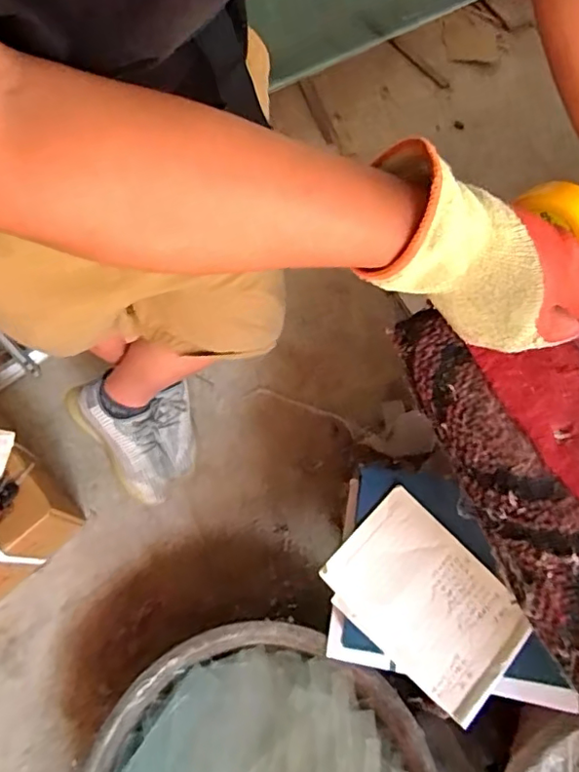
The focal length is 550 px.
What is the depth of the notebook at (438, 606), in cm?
78.5
